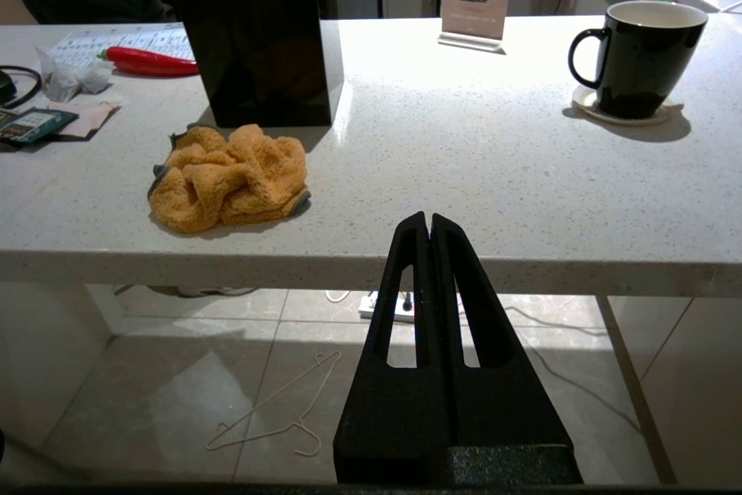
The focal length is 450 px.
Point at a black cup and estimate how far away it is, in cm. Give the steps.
Position in the image: (650, 33)
Edges: (599, 29), (678, 76)
Size in the image = √((678 - 599)² + (76 - 29)²) = 92 px
Real size ≈ 9.4 cm
Distance = focal length · real size / size in the image = 450 · 9.4 / 92 = 46.0 cm
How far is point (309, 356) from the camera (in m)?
1.36
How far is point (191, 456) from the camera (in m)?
1.15
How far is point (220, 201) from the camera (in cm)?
35.0
